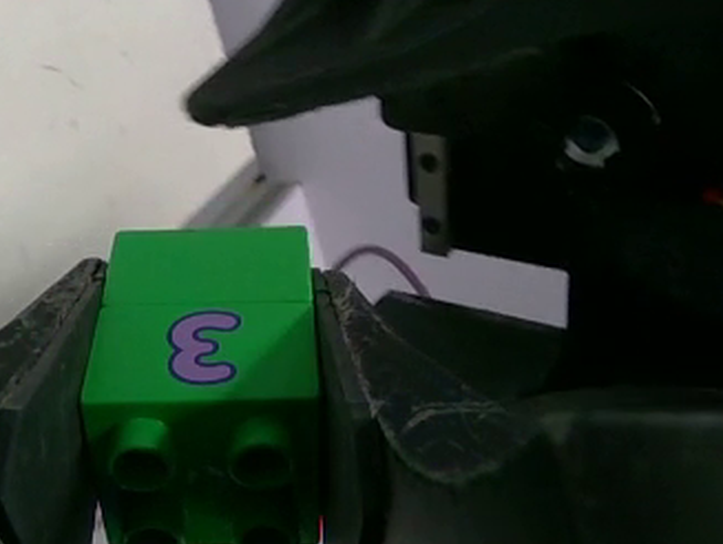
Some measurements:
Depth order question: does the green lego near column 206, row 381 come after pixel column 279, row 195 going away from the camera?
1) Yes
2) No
2) No
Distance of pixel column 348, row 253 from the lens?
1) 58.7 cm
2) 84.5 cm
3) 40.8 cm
2) 84.5 cm
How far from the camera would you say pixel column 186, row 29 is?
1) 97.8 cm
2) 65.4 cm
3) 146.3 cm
2) 65.4 cm
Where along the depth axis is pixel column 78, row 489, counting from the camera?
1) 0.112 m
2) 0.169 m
1) 0.112 m
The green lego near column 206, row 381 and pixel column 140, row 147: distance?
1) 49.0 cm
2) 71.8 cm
1) 49.0 cm
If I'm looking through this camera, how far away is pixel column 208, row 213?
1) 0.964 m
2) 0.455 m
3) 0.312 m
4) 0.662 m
4) 0.662 m
